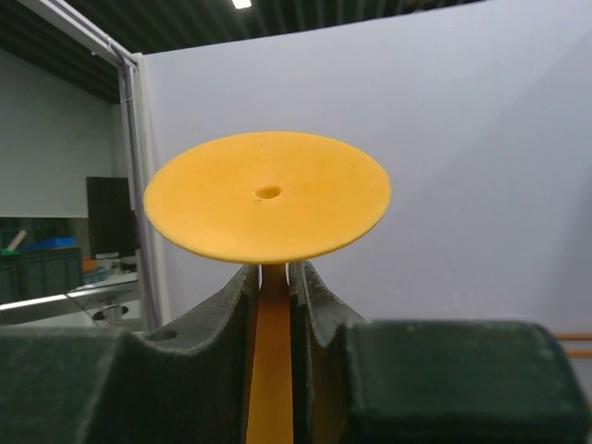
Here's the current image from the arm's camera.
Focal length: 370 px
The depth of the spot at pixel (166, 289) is 0.793 m.
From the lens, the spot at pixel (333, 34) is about 0.741 m away.
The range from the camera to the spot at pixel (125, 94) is 0.760 m.
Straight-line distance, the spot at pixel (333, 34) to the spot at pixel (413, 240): 0.450 m.
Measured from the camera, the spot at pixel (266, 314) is 0.125 m away.
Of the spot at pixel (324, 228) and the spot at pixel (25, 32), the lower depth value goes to the spot at pixel (324, 228).
